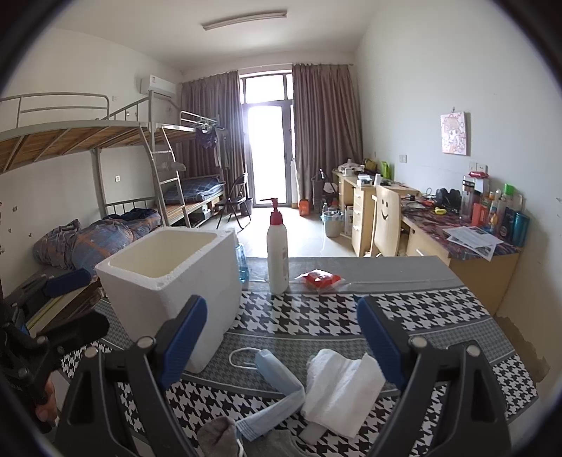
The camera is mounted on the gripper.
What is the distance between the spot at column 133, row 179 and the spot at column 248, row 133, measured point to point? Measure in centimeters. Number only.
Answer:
216.9
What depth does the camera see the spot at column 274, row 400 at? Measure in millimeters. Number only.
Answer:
221
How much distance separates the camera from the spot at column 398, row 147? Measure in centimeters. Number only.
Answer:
196.7
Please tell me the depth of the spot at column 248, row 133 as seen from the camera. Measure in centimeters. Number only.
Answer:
358.8
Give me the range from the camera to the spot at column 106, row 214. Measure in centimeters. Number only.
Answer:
201.7
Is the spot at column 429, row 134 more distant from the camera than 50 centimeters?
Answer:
Yes
